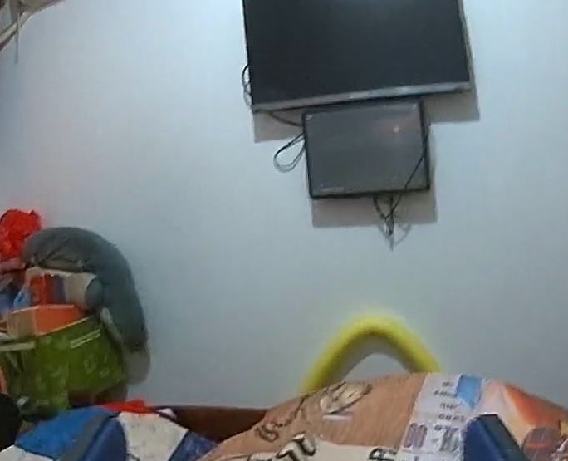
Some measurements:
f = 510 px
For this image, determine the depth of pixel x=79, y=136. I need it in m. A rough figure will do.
roughly 2.00m
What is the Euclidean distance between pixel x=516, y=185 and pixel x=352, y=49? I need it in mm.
roughly 679mm
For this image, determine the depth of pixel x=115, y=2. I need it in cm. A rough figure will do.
roughly 191cm
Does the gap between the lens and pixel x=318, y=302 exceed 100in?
no
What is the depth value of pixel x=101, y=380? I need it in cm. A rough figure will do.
roughly 180cm
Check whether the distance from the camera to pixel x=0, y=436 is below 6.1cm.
no
